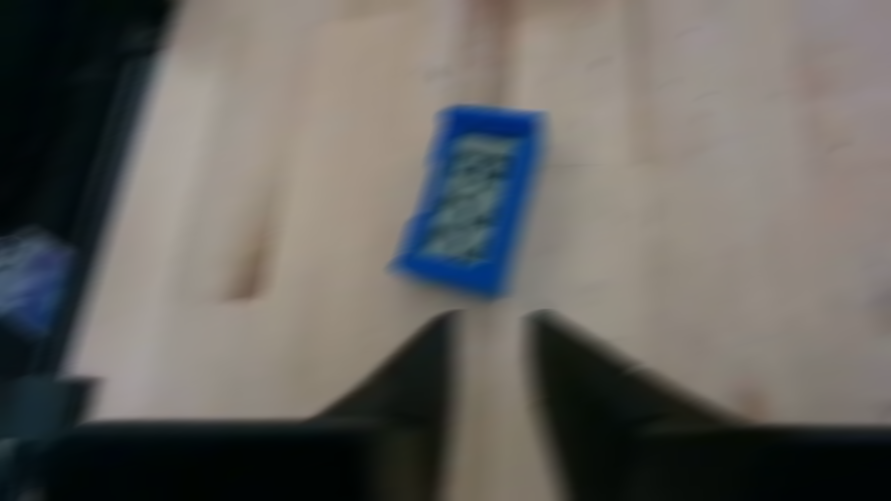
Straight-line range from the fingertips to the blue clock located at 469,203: 5.7 centimetres.
